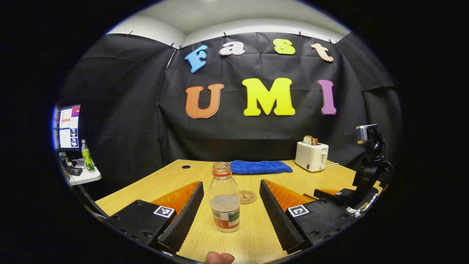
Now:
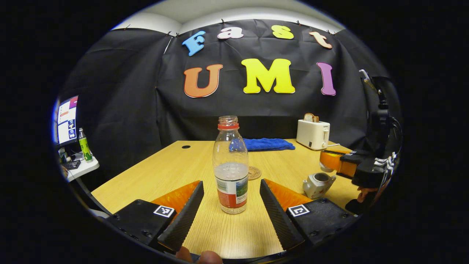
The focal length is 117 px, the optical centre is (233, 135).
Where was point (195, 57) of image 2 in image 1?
[197, 74]
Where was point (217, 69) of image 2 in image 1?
[218, 89]
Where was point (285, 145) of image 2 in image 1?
[283, 168]
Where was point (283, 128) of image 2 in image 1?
[282, 150]
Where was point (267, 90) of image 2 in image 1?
[267, 112]
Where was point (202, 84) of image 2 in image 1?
[203, 104]
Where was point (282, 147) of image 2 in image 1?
[279, 170]
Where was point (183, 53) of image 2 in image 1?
[185, 69]
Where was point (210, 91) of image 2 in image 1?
[210, 113]
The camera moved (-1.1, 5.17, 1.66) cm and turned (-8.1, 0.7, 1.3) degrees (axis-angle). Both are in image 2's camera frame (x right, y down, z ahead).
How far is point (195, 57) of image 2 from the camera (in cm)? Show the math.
In image 1: (197, 74)
Lens distortion: too large to triangulate
Estimated depth ≈ 69.0 cm
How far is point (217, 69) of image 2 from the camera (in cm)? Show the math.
In image 1: (218, 89)
Lens distortion: too large to triangulate
Estimated depth ≈ 69.6 cm
